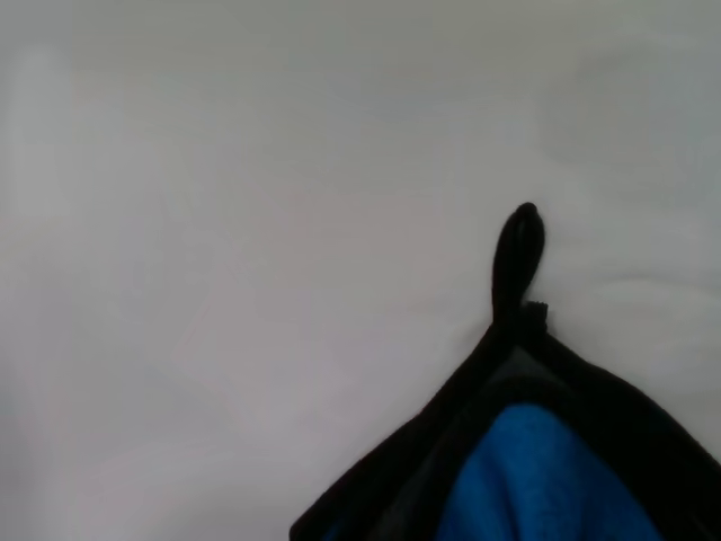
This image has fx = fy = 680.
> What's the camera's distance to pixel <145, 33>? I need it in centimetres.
25.9
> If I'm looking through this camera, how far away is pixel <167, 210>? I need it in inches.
9.7
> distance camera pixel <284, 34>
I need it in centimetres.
25.2
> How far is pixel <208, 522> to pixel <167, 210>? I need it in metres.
0.108
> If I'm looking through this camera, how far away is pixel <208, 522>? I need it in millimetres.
225
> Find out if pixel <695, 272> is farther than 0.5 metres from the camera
no
